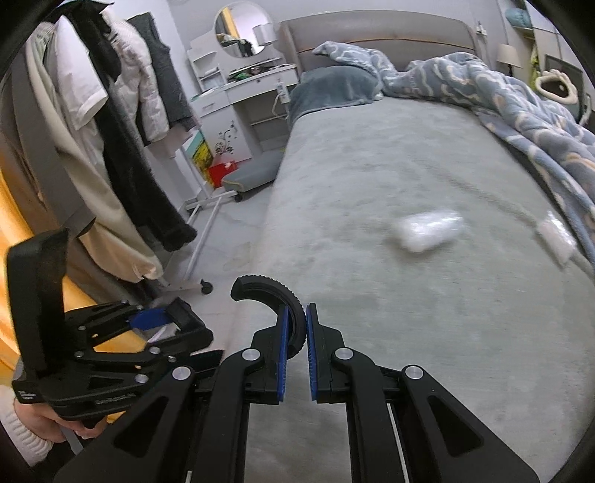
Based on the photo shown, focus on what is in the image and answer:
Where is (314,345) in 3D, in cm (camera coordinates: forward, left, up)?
(8.7, -0.7, -3.8)

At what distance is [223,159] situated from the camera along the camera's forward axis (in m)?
1.581

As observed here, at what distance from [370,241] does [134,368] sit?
23.5 centimetres

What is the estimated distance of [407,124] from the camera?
46.4cm

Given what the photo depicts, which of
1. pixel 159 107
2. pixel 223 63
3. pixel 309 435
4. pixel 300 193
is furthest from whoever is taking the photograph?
pixel 223 63

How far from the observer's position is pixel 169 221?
1.875ft

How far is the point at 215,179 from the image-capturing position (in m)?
1.522

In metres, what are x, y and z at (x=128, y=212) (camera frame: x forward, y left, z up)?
(0.520, 0.485, 0.110)

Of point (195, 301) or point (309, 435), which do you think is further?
point (195, 301)

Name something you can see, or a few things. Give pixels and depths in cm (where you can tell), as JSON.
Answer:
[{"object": "rack", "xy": [215, 224], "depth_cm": 120.9}, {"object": "grey pillow", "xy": [335, 89], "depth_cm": 76.3}, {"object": "white dresser", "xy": [242, 97], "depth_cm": 125.4}, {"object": "blue patterned blanket", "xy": [521, 97]}, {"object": "floor cushion", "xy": [253, 173], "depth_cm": 130.8}]

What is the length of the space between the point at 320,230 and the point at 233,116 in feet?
4.903

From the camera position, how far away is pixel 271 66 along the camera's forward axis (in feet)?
4.104

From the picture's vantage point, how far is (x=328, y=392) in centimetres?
6.5

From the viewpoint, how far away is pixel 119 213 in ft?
1.511

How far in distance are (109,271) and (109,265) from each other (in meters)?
0.027

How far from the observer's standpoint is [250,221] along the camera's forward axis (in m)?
1.133

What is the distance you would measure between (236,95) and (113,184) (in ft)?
3.824

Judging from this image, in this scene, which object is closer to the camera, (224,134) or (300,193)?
(300,193)
